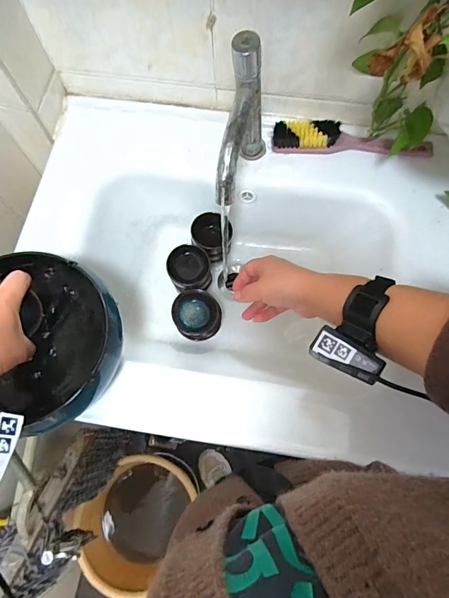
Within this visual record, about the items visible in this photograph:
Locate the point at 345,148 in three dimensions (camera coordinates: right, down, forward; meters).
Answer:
(0.174, -0.217, 0.536)

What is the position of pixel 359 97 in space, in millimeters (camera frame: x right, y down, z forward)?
(186, -277, 513)

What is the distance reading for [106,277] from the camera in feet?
1.860

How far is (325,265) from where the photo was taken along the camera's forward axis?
61.7cm

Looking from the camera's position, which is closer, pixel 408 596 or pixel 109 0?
pixel 408 596

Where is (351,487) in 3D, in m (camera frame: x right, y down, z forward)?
(0.080, 0.118, 0.234)

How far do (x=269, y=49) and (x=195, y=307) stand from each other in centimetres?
34.7

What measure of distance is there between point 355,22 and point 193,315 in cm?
40.3

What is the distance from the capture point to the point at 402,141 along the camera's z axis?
0.477 metres

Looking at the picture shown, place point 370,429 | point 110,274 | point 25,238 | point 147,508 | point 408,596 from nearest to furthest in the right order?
point 408,596 → point 370,429 → point 25,238 → point 110,274 → point 147,508

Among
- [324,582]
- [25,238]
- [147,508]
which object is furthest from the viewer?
[147,508]

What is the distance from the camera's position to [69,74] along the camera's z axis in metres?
0.552

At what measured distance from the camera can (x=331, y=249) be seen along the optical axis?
602mm

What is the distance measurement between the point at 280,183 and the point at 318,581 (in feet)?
1.661

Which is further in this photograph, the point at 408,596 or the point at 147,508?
the point at 147,508

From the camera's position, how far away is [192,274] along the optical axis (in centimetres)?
52.7

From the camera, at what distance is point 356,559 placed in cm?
20.2

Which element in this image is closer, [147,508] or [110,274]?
[110,274]

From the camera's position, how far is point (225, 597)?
0.625 feet

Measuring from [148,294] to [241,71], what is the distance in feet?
1.134

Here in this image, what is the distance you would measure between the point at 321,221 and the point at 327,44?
23.4cm

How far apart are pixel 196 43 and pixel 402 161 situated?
0.327 meters

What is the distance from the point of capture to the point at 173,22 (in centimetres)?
45.7
